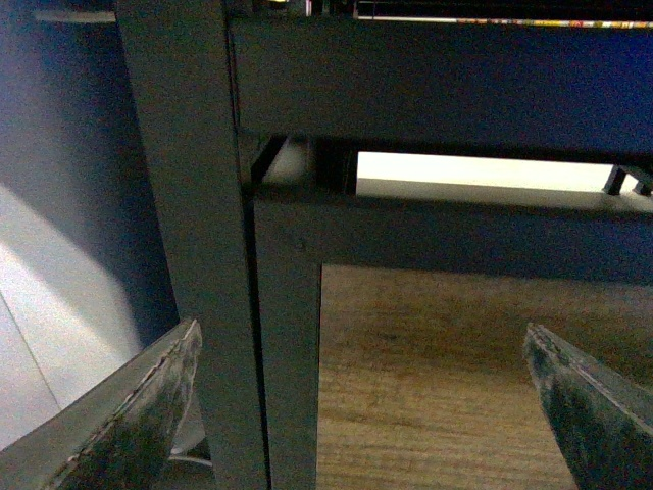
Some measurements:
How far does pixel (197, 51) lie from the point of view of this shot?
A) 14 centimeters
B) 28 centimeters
A
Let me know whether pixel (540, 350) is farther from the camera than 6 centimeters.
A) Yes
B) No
A
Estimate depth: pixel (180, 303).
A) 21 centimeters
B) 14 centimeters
A
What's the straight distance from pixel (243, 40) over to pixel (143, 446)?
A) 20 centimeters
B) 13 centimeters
B
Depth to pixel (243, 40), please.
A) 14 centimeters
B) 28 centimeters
A
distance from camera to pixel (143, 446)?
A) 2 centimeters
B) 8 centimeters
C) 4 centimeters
B
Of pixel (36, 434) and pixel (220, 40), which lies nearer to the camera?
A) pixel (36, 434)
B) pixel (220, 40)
A
